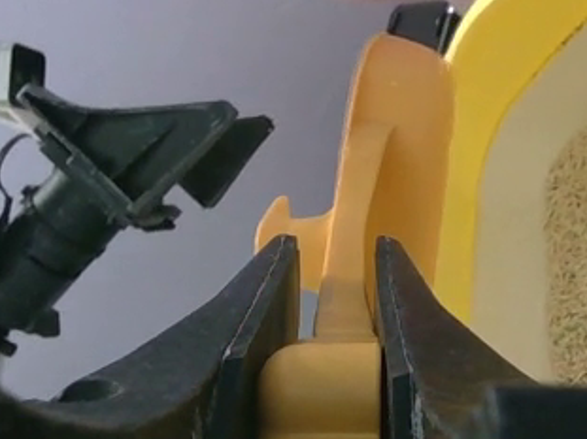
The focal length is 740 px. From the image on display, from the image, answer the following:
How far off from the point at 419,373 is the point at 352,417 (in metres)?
0.020

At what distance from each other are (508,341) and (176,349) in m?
0.373

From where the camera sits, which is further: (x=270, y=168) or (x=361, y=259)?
(x=270, y=168)

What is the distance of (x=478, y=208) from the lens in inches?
16.32

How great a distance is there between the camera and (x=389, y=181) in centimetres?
20.2

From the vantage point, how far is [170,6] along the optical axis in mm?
867

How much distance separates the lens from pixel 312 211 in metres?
0.933

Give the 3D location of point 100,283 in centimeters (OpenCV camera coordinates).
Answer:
(-22.6, 7.4, 91.3)

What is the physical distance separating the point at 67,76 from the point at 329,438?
0.836 meters

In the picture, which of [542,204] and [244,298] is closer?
[244,298]

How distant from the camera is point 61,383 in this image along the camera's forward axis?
0.931 meters

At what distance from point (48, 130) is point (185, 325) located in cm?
37.0

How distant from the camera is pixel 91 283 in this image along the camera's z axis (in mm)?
910

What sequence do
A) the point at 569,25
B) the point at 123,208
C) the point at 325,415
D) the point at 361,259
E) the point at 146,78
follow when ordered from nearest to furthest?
the point at 325,415 → the point at 361,259 → the point at 569,25 → the point at 123,208 → the point at 146,78

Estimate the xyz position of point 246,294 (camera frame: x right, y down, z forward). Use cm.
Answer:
(-0.7, 1.1, 10.9)

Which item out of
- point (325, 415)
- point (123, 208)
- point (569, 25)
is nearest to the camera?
point (325, 415)

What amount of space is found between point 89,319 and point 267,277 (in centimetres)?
84.4

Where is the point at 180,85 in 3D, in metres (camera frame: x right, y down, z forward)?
(-0.133, -0.159, 0.885)

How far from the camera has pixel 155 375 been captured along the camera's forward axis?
0.267 feet

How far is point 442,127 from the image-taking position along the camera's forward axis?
21.3cm

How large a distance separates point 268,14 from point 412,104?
0.710m

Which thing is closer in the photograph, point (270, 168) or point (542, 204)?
point (542, 204)

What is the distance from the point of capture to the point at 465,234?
412 millimetres
